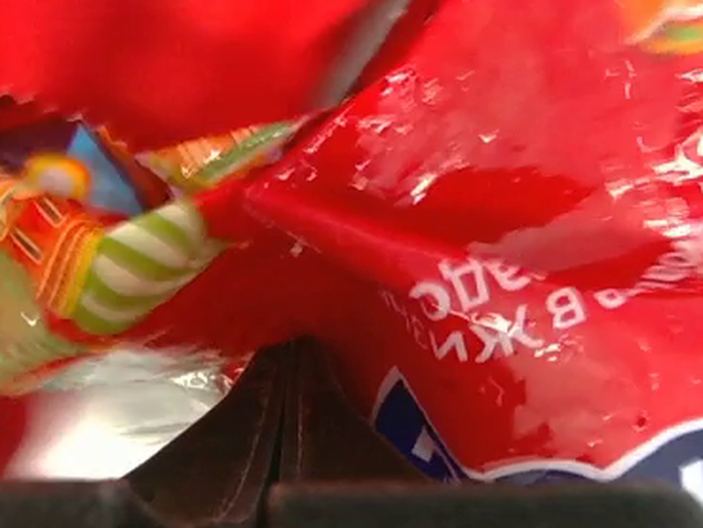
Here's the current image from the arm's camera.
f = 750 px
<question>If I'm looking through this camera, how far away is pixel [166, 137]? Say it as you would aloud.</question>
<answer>fifteen centimetres</answer>
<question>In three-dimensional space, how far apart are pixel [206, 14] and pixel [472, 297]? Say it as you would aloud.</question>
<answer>eight centimetres</answer>
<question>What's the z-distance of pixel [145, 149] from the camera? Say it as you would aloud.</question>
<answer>fifteen centimetres</answer>
